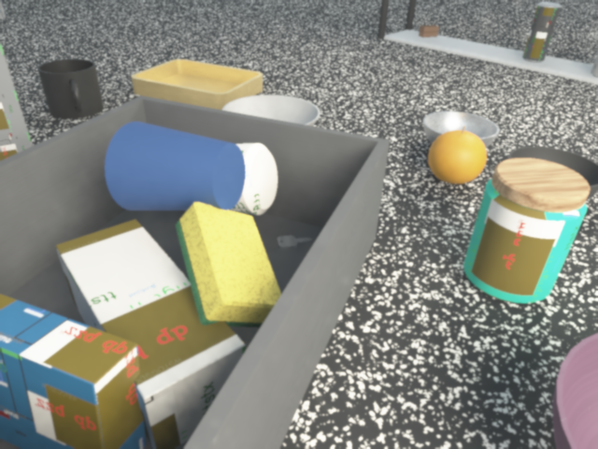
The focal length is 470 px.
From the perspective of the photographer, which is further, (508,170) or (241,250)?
(508,170)

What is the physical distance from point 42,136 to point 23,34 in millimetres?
773

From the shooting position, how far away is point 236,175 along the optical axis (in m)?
0.386

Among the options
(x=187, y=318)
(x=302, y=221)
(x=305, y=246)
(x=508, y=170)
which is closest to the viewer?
(x=187, y=318)

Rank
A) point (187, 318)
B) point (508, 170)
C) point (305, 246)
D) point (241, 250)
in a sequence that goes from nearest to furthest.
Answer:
point (187, 318) → point (241, 250) → point (508, 170) → point (305, 246)

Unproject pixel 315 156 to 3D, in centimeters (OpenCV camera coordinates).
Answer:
(1.7, -7.2, 50.0)

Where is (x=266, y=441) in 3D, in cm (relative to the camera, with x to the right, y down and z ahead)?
(-2.0, 13.1, 28.5)

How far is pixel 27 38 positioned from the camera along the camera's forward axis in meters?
1.261

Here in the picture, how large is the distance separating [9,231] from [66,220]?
65 millimetres

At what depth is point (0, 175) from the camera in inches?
15.70

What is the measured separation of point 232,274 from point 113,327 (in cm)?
8.8

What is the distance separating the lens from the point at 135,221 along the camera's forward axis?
43.0 cm

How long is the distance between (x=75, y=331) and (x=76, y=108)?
0.610m

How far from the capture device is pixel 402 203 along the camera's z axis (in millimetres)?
602

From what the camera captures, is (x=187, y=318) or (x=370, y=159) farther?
(x=370, y=159)

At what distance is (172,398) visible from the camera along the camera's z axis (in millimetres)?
291

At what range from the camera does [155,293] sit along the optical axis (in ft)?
1.151

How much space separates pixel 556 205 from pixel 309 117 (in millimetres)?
469

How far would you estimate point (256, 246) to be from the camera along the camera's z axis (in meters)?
0.374

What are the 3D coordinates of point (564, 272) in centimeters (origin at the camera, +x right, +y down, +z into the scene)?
(28.0, 5.1, 49.4)

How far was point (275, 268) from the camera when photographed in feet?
1.573

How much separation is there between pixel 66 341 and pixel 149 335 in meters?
0.053

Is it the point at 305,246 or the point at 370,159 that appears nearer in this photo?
the point at 370,159
